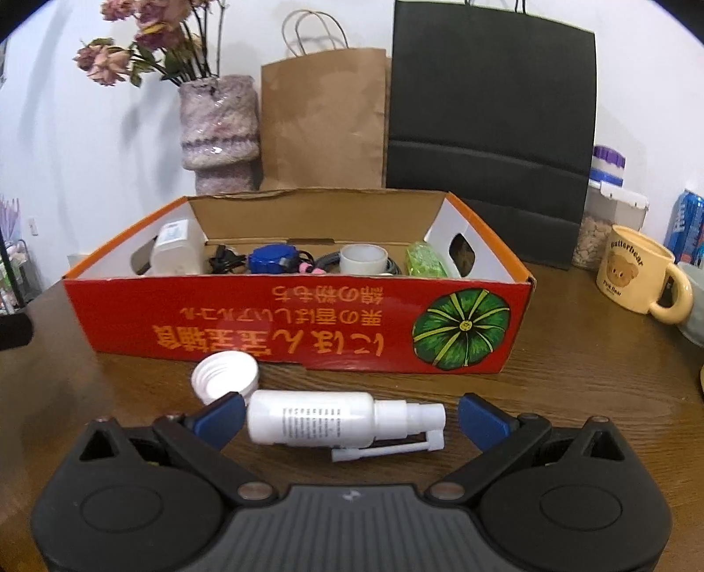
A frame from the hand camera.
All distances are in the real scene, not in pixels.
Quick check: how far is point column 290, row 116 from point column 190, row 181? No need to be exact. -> 304 mm
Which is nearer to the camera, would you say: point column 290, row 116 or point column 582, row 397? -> point column 582, row 397
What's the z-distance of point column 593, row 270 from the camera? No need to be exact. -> 360 mm
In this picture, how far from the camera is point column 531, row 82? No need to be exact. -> 259 mm
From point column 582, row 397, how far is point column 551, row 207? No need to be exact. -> 252 mm
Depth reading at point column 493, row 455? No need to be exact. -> 68 mm
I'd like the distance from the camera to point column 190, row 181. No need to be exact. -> 586 mm
